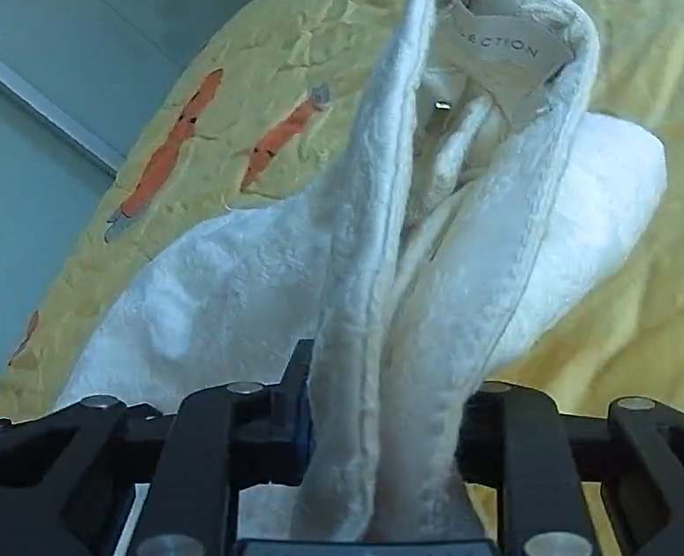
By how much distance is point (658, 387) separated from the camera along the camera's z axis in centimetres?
15.6

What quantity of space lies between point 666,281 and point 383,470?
0.114 metres

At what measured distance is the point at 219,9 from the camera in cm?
147.5

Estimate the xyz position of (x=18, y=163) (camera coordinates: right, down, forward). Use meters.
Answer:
(-0.606, -0.198, 1.117)

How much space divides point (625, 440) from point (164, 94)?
4.513 ft

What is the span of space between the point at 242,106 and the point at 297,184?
0.727 ft

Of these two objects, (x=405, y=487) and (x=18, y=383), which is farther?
(x=18, y=383)

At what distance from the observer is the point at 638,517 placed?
0.073m

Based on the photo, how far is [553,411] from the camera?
3.59 inches

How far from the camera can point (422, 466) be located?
0.099 m

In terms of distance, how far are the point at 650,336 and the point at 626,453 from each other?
9.9 centimetres

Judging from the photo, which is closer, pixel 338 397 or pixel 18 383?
pixel 338 397

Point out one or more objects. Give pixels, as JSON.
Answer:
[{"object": "pants", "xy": [196, 281]}, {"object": "waistband", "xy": [488, 104]}]

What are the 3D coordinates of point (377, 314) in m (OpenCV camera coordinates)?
(0.005, 0.006, 0.101)

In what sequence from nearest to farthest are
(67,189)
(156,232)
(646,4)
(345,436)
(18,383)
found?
(345,436) < (646,4) < (156,232) < (18,383) < (67,189)

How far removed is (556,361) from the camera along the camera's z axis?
18.8 centimetres

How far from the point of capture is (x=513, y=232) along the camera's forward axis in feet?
0.340

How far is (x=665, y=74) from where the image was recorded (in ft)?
0.684
